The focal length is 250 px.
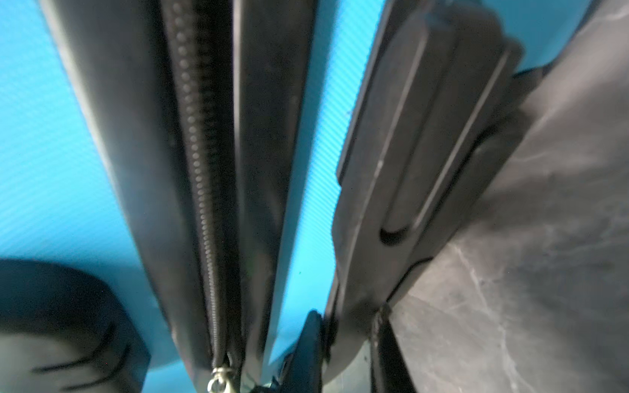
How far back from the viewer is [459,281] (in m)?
0.12

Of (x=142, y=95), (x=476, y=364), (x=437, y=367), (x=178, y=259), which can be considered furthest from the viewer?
(x=437, y=367)

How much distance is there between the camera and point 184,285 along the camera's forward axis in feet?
0.26

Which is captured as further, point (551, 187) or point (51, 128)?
point (551, 187)

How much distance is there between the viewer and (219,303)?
88mm

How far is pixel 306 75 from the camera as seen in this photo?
4.9 centimetres

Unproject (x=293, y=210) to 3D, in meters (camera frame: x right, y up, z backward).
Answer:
(-0.005, -0.003, -0.072)

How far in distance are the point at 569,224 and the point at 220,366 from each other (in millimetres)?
143

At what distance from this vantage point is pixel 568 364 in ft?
0.26

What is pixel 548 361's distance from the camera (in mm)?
84

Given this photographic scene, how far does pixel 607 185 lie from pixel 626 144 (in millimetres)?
12

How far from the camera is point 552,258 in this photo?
82 millimetres

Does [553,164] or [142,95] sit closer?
[142,95]

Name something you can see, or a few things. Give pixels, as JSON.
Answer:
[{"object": "black handle", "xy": [421, 116]}]

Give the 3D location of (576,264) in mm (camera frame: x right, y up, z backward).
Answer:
(84, -20, -75)

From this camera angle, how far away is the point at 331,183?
0.222ft

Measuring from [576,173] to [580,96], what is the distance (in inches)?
0.92

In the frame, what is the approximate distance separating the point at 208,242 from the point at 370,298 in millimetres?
46
